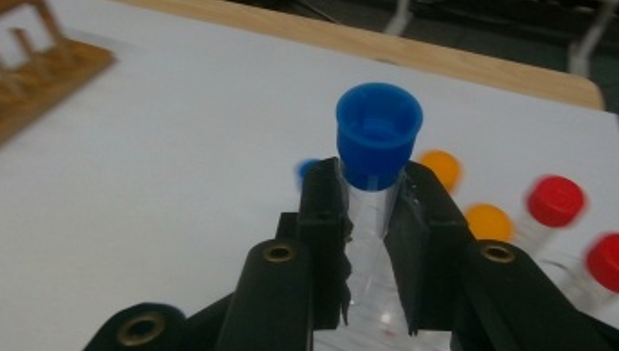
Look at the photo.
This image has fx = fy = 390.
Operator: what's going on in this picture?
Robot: a black gripper is holding a clear tube upright over a white table. other capped tubes sit blurry on the right, and part of a wooden rack shows in the top left corner.
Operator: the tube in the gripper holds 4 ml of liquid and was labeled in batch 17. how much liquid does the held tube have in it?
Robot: 4 ml
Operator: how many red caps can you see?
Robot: there are two red caps.
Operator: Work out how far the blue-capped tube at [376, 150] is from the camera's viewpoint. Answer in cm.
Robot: 6.6
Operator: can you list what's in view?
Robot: there's a black gripper, several clear tubes with colored caps, a wooden rack with pegs and a white table with a wood edge.
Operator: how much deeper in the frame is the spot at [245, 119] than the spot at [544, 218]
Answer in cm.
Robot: 22.3
